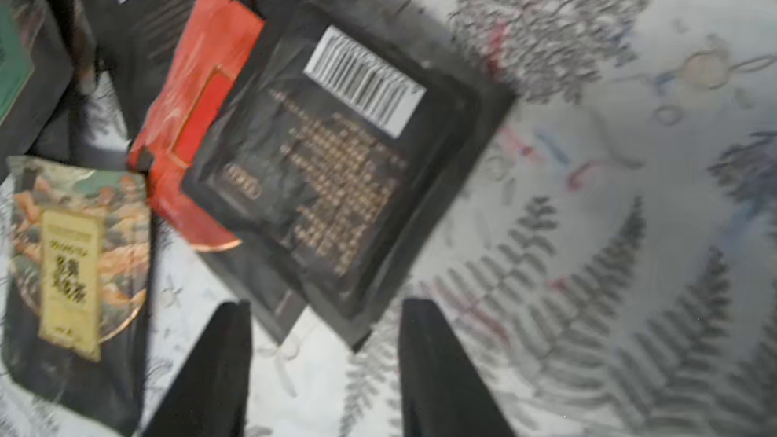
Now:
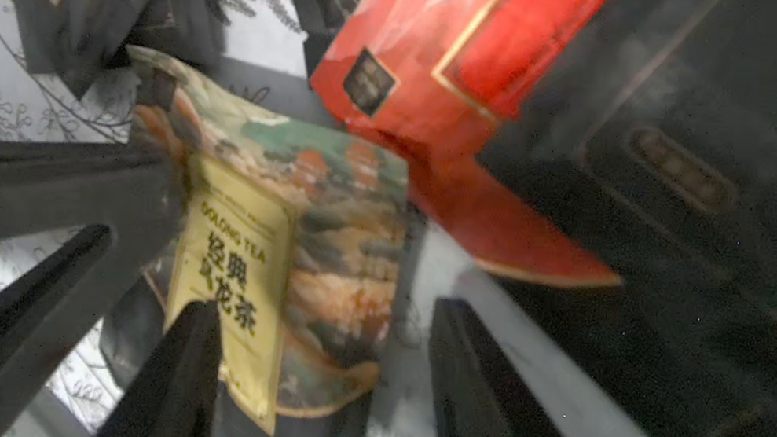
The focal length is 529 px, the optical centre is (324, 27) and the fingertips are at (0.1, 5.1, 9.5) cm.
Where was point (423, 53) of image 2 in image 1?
[164, 143]
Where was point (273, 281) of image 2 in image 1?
[92, 264]
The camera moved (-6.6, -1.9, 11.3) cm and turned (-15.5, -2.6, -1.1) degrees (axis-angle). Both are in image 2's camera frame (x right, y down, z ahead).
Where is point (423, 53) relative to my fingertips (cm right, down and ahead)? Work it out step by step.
In image 1: (164, 143)
Lens distortion: small
Corrected for the turn = (164, 143) rotated by (15.5, 2.6, 1.1) degrees = (192, -5)
Disparity in x = 192 - 423 = -231 px
Pixels from centre = 192 - 324 = -132 px
Depth = (focal length * move right - pixels from centre * move ahead) / disparity = (529 * (-6.6) - (-132) * 11.3) / (-231) = (-3491.4 - (-1491.6)) / (-231) = -1999.8 / (-231) = 8.7 cm
Right of the camera = (x - centre x) * depth / focal length = (423 - 324) * 8.7 / 529 = 1.6 cm
Down from the camera = (y - centre y) * depth / focal length = (53 - 27) * 8.7 / 529 = 0.4 cm
From the fingertips = (right, down, depth) - fingertips = (1.6, 0.4, 8.7) - (0.1, 5.1, 9.5) = (1.5, -4.7, -0.8) cm
Would closing now pinch that exact spot? no
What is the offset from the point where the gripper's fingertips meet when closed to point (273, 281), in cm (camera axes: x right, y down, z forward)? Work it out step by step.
In image 1: (92, 264)
Lens distortion: small
Corrected for the turn = (92, 264) rotated by (15.5, 2.6, 1.1) degrees = (134, 101)
Disparity in y = 101 - 281 = -180 px
Pixels from centre = 101 - 27 = 74 px
Depth = (focal length * move down - pixels from centre * move ahead) / disparity = (529 * (-1.9) - 74 * 11.3) / (-180) = (-1005.1 - 836.2) / (-180) = -1841.3 / (-180) = 10.2 cm
Right of the camera ≈ -1.0 cm
Down from the camera ≈ 4.6 cm
From the fingertips = (right, down, depth) - fingertips = (-1.0, 4.6, 10.2) - (0.1, 5.1, 9.5) = (-1.1, -0.5, 0.7) cm
Would closing now pinch that exact spot? maybe
